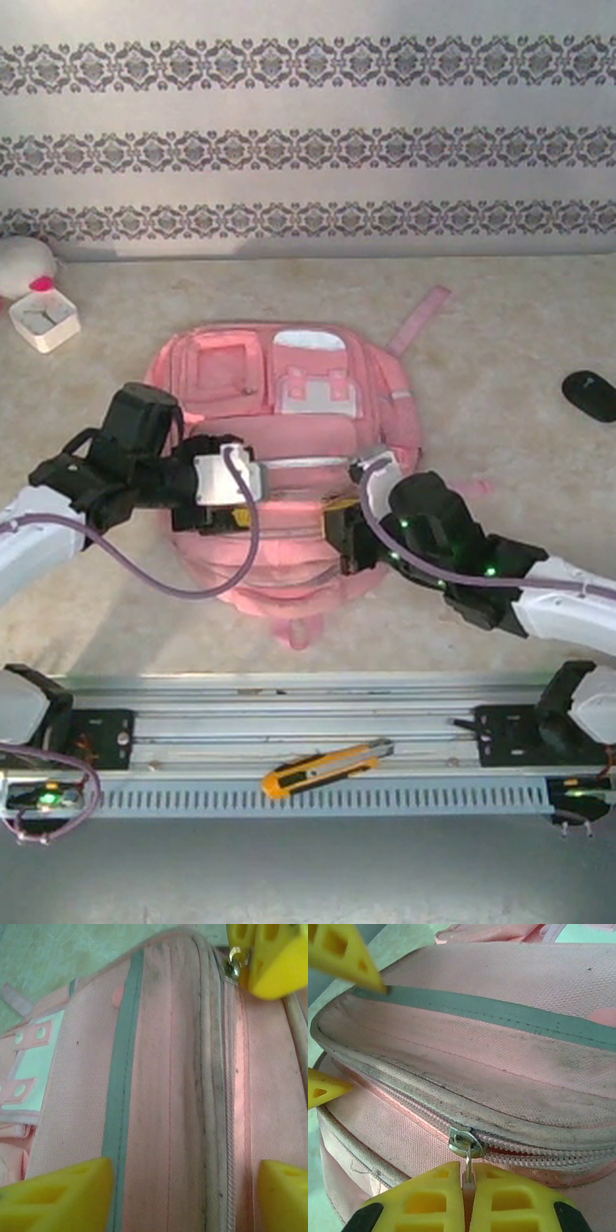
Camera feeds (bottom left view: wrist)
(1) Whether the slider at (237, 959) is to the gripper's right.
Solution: Yep.
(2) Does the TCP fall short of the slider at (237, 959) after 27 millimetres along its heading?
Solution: Yep.
